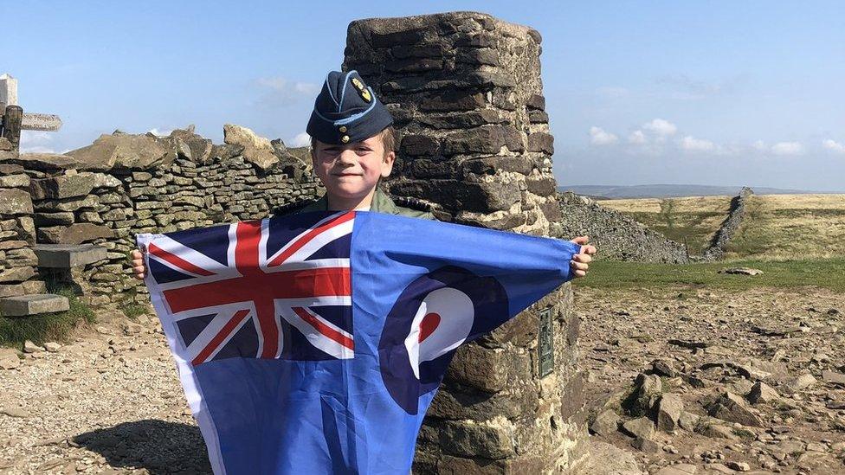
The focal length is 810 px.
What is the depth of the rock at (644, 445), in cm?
613.7
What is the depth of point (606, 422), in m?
6.535
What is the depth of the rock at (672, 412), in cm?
664.5
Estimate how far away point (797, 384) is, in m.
7.734
